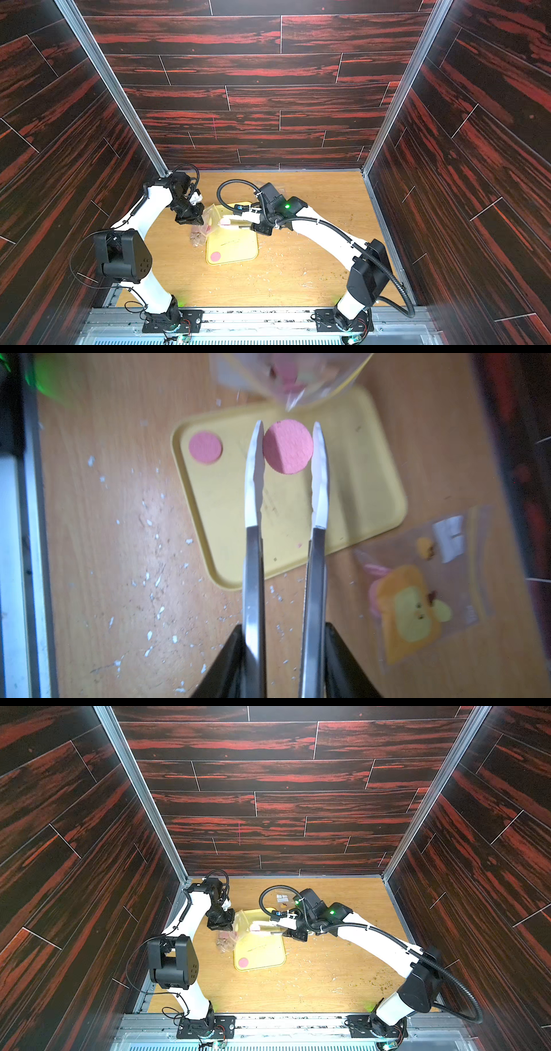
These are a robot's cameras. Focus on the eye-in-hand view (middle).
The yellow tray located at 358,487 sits 26.3 centimetres from the gripper's fingertips.
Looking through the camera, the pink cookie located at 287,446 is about 12.7 centimetres away.
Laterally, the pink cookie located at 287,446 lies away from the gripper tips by 0.5 centimetres right.
